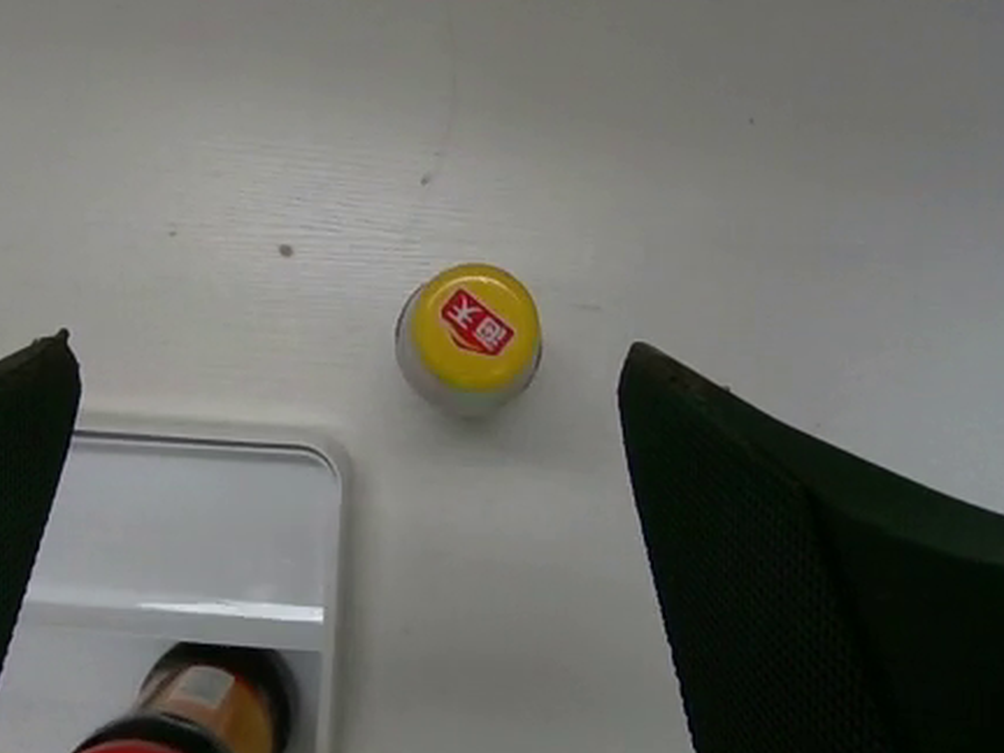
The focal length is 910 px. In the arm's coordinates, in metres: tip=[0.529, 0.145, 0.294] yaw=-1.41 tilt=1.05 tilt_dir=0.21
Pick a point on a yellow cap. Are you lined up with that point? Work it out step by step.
Yellow cap: pixel (472, 319)
Going straight down, the gripper lands at: (421, 391)
Gap right in the picture ≈ 0.022 m
Gap up in the picture ≈ 0.015 m
Picture right, in the arm's axes = (cos(yaw), sin(yaw)) = (cos(-1.41), sin(-1.41)) = (0.160, -0.987)
Picture up, in the arm's axes = (-sin(yaw), cos(yaw)) = (0.987, 0.160)
Move = gap right · picture right + gap up · picture up = 0.022 · (0.160, -0.987) + 0.015 · (0.987, 0.160) = (0.018, -0.019) m
New position = tip + move = (0.529, 0.145) + (0.018, -0.019) = (0.547, 0.126) m
Length of the move = √(0.018² + (-0.019)²) = 0.026 m
Lined up (within 0.02 m)? 0.026 ≥ 0.02, so no
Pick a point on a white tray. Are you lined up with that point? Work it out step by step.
White tray: pixel (189, 528)
Going straight down, the gripper lands at: (421, 391)
Gap right in the picture ≈ -0.105 m
Gap up in the picture ≈ -0.063 m
Picture right, in the arm's axes = (cos(yaw), sin(yaw)) = (cos(-1.41), sin(-1.41)) = (0.160, -0.987)
Picture up, in the arm's axes = (-sin(yaw), cos(yaw)) = (0.987, 0.160)
Move = gap right · picture right + gap up · picture up = -0.105 · (0.160, -0.987) + (-0.063) · (0.987, 0.160) = (-0.079, 0.094) m
New position = tip + move = (0.529, 0.145) + (-0.079, 0.094) = (0.450, 0.239) m
Length of the move = √((-0.079)² + 0.094²) = 0.123 m
Lined up (within 0.02 m)? 0.123 ≥ 0.02, so no
